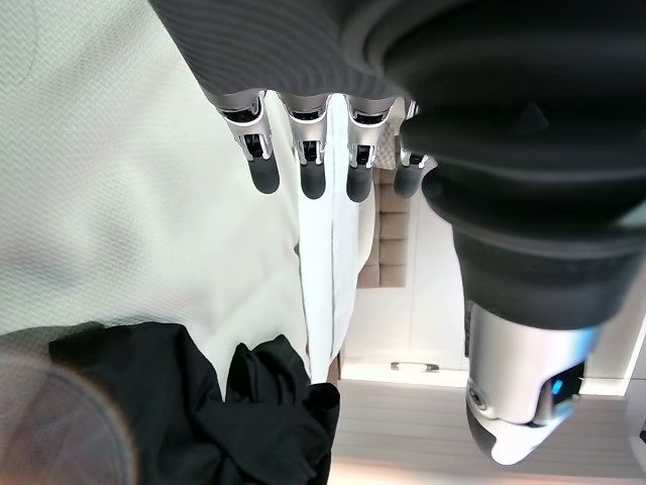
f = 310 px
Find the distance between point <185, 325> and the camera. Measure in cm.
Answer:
Maybe 27.2cm.
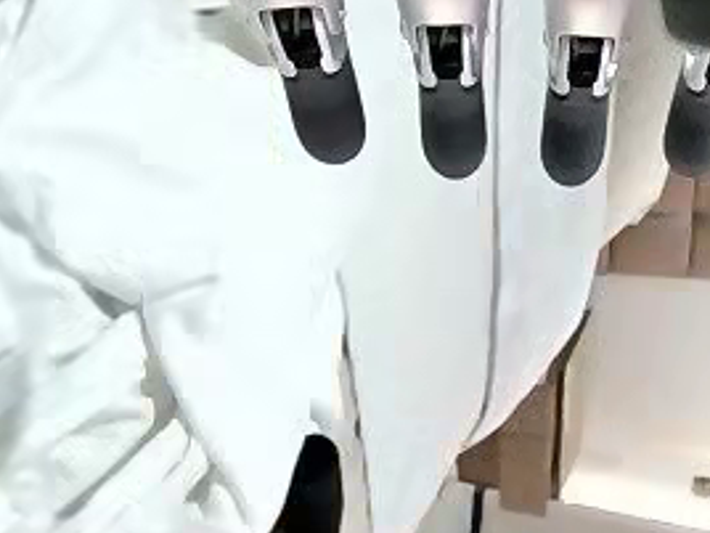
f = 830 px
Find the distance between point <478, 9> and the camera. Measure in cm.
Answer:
Maybe 17.9cm.
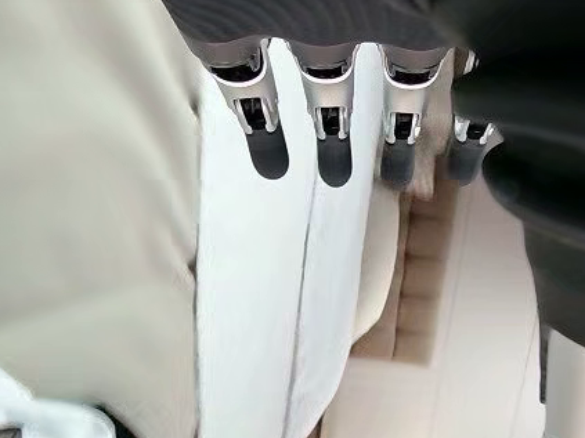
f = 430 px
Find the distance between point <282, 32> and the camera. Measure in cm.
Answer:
Maybe 9.5cm.
